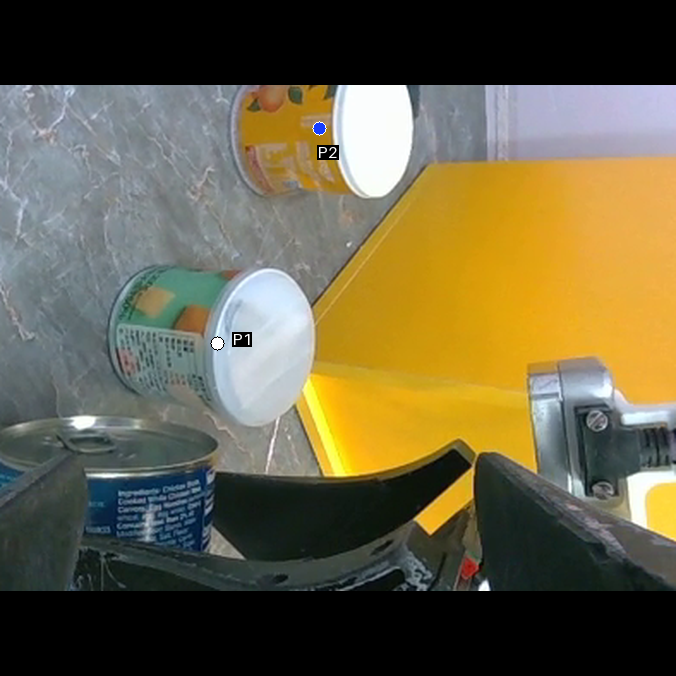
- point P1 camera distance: 26.4 centimetres.
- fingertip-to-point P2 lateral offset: 2.0 centimetres right.
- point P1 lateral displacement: 2.4 centimetres left.
